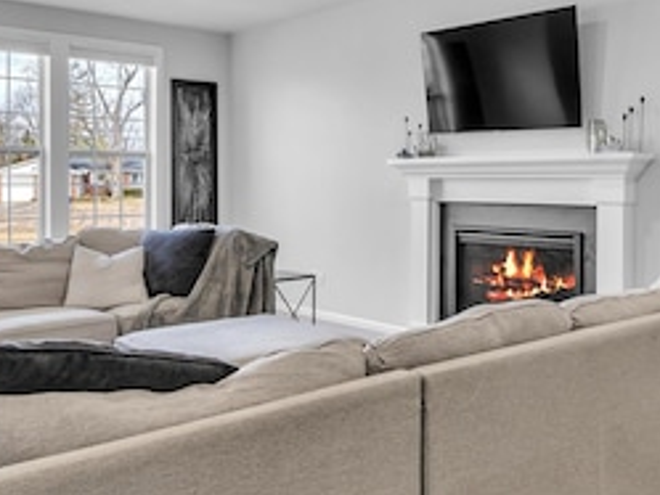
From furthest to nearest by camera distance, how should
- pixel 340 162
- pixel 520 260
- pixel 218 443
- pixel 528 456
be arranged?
pixel 340 162, pixel 520 260, pixel 528 456, pixel 218 443

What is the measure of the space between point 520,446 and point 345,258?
469 centimetres

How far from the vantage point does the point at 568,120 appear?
4679 mm

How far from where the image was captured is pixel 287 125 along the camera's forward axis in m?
6.98

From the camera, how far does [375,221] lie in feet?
20.3

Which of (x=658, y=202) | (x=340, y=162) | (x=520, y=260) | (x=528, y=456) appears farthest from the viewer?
(x=340, y=162)

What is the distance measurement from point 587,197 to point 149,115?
13.7ft

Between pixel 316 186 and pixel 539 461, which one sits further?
pixel 316 186

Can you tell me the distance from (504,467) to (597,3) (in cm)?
356

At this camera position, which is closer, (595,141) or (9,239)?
(595,141)

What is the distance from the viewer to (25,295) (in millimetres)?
4738

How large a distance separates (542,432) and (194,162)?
605 centimetres

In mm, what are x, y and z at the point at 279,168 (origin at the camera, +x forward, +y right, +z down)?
(7120, -426, -717)

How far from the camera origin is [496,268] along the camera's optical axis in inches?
209

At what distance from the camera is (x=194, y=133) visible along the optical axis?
750 cm

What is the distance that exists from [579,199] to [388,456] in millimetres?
3481

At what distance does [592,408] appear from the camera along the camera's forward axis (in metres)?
2.00

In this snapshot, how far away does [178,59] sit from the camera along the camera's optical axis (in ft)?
24.2

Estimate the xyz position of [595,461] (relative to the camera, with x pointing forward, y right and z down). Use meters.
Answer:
(2.02, 0.67, 0.54)

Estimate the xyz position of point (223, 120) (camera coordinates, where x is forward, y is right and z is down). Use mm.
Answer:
(7647, -985, -1222)

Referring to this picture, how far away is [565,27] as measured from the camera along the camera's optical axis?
458 cm

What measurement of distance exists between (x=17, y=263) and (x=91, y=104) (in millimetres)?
2537

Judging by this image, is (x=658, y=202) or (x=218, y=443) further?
(x=658, y=202)
